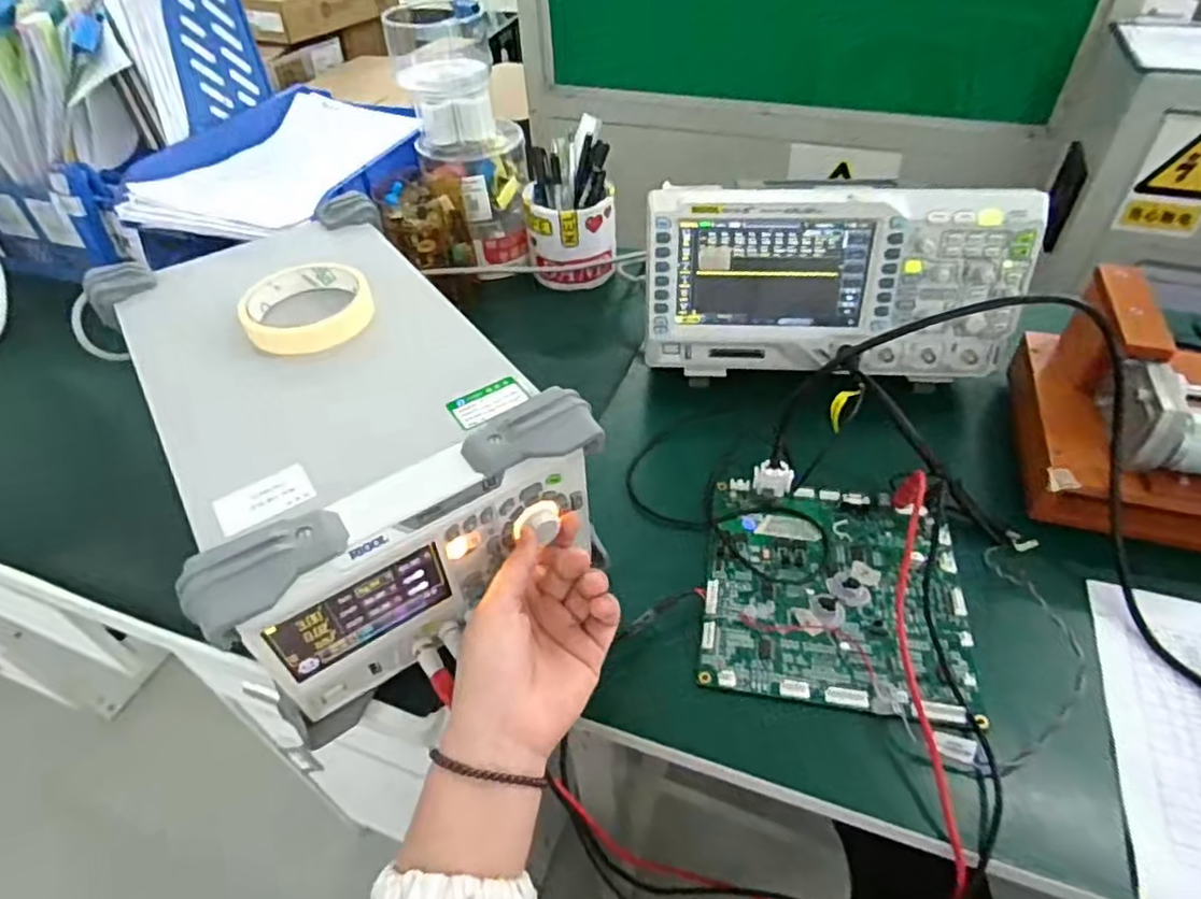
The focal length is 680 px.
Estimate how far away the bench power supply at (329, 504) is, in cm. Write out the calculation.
Opposite edges: (156, 275), (414, 659)
True span ≈ 35.0 cm
Span in the image = √((414 − 156)² + (659 − 275)²) = 463 px
Depth = focal length × true span ÷ span in the image = 680 × 35.0 ÷ 463 = 51.4 cm
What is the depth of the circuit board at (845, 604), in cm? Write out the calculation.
Opposite edges: (704, 608), (974, 641)
True span ≈ 19.8 cm
Span in the image = √((974 − 704)² + (641 − 608)²) = 272 px
Depth = focal length × true span ÷ span in the image = 680 × 19.8 ÷ 272 = 49.5 cm
